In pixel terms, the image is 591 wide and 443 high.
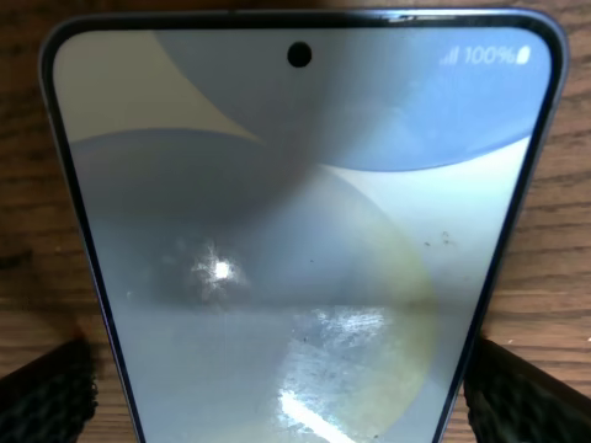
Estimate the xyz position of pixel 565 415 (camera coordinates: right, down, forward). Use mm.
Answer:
(42, 30, 64)

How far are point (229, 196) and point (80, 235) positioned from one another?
0.108ft

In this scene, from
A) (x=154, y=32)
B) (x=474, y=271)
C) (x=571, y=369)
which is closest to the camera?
(x=154, y=32)

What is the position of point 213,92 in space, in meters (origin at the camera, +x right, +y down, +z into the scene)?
(-0.013, -0.020, 0.060)

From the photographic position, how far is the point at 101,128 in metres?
0.06

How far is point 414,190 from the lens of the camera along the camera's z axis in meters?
0.07

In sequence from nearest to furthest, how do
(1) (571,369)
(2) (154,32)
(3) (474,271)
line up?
(2) (154,32), (3) (474,271), (1) (571,369)

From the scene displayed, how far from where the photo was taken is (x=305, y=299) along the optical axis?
0.264 ft

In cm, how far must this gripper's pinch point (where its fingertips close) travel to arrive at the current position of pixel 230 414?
1.5

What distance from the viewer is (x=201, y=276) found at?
0.08 m

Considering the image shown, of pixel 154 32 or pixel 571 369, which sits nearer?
pixel 154 32

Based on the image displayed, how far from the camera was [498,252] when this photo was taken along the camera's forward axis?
0.08m

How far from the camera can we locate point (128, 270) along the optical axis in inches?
2.95

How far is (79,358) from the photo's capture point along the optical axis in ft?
0.27

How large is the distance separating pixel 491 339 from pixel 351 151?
2.44 inches

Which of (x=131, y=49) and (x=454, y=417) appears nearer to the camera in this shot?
(x=131, y=49)

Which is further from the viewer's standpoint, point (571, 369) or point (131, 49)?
point (571, 369)

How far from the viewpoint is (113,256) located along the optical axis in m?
0.07

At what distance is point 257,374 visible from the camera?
0.295 ft

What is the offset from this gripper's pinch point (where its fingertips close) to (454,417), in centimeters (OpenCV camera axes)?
(5.1, 1.9, 1.6)

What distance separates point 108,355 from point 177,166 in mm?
55

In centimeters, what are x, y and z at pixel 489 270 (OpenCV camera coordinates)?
(3.8, 0.9, 8.1)

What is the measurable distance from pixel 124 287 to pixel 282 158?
41 millimetres

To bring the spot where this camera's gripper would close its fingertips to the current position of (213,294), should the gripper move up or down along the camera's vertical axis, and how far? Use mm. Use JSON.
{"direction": "up", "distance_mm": 19}

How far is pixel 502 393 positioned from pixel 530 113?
0.05 meters

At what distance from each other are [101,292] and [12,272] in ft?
0.07

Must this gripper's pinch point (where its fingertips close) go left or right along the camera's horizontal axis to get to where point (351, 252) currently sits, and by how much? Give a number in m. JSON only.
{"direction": "right", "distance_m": 0.018}
